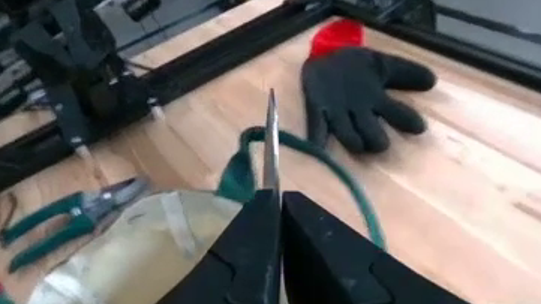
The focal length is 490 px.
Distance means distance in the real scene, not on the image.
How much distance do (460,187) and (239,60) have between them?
0.379m

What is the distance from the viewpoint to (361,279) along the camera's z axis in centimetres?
6.8

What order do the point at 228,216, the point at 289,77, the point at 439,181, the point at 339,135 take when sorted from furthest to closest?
the point at 289,77, the point at 339,135, the point at 439,181, the point at 228,216

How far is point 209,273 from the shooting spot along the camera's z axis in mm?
68

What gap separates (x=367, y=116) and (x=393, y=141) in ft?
0.130

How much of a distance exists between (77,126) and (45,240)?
6.82 inches

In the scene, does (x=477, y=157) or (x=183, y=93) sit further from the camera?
(x=183, y=93)

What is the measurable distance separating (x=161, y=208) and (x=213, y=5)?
3079 millimetres

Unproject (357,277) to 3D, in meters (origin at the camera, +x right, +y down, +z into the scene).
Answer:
(0.012, 0.017, 0.068)

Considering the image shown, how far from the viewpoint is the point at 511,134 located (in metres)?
0.475

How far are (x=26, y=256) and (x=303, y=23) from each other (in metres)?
0.493

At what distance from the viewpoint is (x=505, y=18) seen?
93.76 inches

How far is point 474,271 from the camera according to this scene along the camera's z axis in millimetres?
377

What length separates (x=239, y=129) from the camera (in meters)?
0.587

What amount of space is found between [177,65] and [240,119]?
0.581 ft

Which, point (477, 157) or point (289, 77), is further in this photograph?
point (289, 77)

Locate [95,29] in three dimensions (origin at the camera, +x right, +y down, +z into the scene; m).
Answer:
(-0.150, -0.105, 0.405)

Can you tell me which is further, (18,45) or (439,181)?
(439,181)

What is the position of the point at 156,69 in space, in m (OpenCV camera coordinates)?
(-0.170, -0.123, 0.712)

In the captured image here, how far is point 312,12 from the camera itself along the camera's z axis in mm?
747

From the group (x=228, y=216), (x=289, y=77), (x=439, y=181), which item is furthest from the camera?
(x=289, y=77)

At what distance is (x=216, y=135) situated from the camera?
0.589 meters

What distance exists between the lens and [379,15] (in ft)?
2.205
